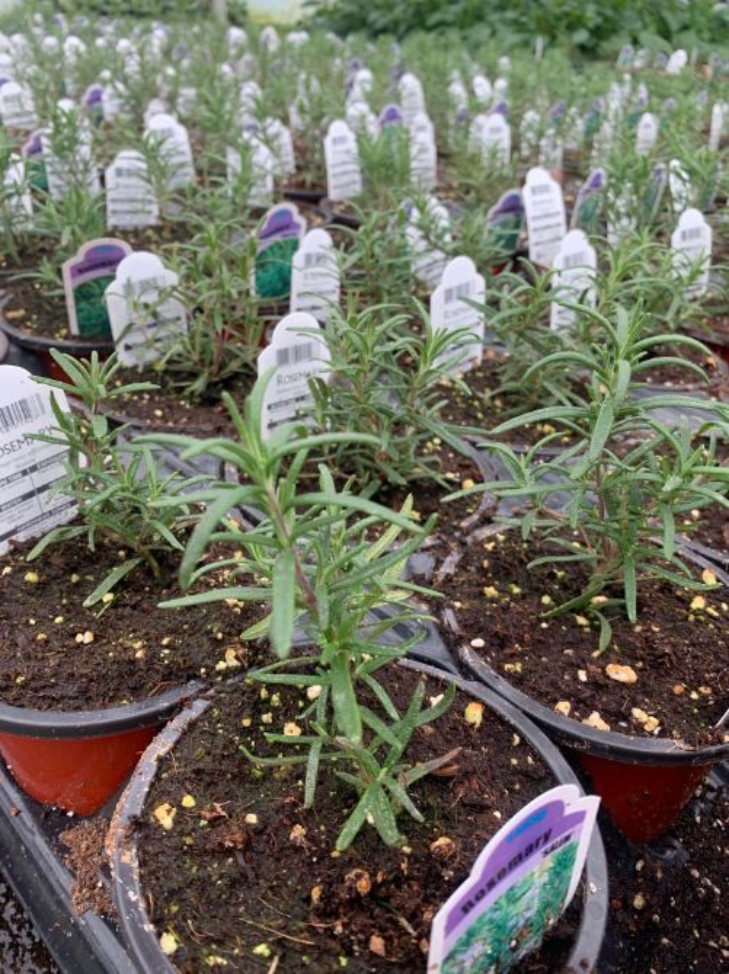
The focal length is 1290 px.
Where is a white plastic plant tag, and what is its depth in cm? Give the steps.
Location: (291, 370)
Edge pixels: (268, 438), (306, 313)
Size in the image = √((306 - 268)² + (438 - 313)²) = 131 px
True size ≈ 7.2 cm
Distance = focal length · true size / size in the image = 1290 · 7.2 / 131 = 70.9 cm
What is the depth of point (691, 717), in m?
0.594
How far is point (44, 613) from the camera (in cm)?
62.5
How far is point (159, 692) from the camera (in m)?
0.584
